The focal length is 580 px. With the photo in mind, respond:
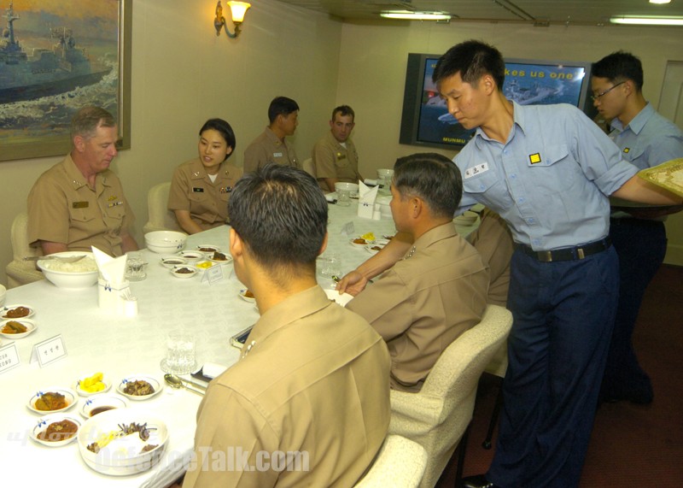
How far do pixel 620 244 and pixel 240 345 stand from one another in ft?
7.53

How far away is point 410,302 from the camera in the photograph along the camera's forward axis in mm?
1930

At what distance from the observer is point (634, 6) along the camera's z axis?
5.06m

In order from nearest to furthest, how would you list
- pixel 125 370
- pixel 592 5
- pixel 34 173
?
pixel 125 370
pixel 34 173
pixel 592 5

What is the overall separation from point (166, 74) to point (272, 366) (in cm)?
429

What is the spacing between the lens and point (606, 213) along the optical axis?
91.0 inches

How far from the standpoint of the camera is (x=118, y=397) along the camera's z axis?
5.02ft

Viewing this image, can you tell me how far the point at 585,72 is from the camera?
6.37 meters

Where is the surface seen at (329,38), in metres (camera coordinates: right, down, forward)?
(-0.16, -2.59, 7.30)

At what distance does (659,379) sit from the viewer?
396 centimetres

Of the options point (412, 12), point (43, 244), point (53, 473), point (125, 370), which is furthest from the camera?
point (412, 12)

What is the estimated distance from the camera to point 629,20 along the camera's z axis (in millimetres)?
5805

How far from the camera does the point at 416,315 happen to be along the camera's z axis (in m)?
1.93

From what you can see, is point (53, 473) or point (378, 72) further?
point (378, 72)

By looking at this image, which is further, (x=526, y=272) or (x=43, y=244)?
(x=43, y=244)

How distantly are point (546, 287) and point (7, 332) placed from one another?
6.38 feet

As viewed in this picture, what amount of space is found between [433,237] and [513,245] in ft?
3.22

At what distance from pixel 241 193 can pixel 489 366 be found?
72.9 inches

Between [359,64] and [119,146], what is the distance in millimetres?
4064

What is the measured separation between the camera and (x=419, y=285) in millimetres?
1921

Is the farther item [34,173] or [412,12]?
[412,12]

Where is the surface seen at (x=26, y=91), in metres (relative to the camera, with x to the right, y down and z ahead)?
(-1.95, -0.95, 3.60)

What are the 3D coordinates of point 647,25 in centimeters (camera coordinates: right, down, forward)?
(323, -231, 612)
